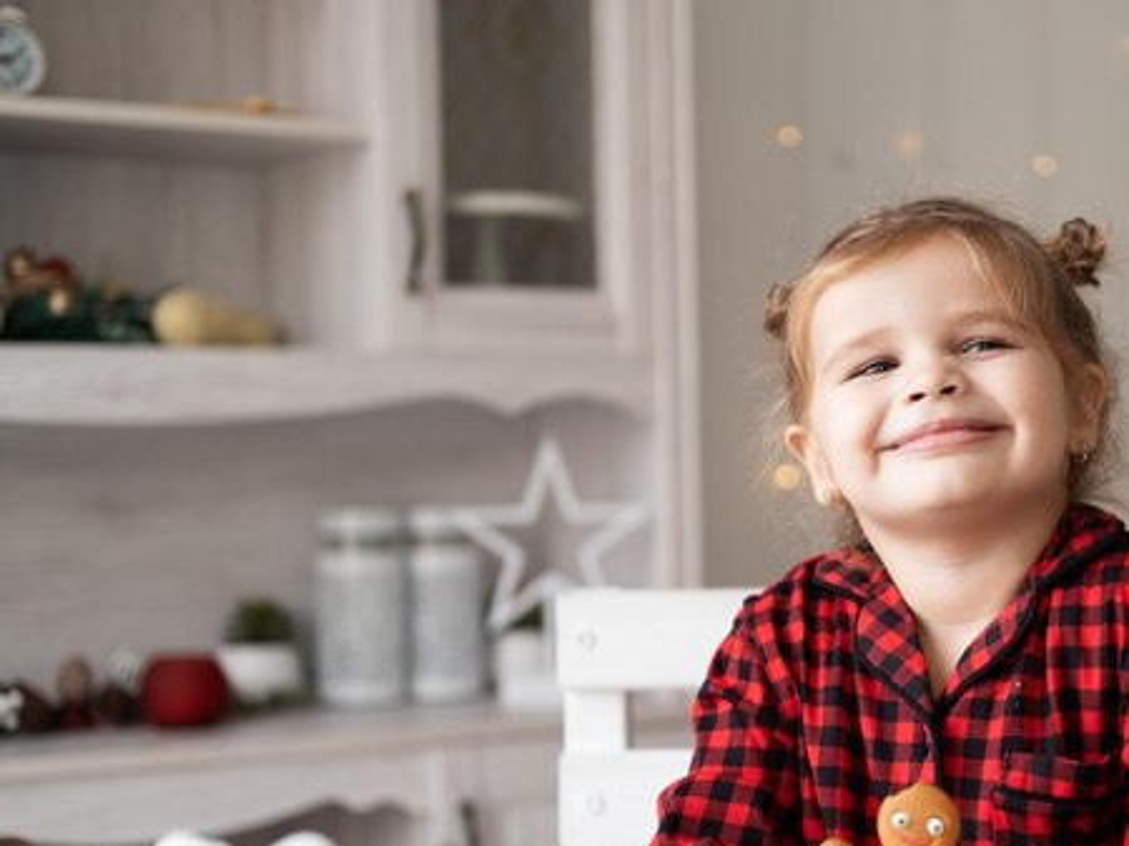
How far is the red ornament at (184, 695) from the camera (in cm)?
233.0
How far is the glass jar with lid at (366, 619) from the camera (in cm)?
254.3
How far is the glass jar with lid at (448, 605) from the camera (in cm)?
256.6
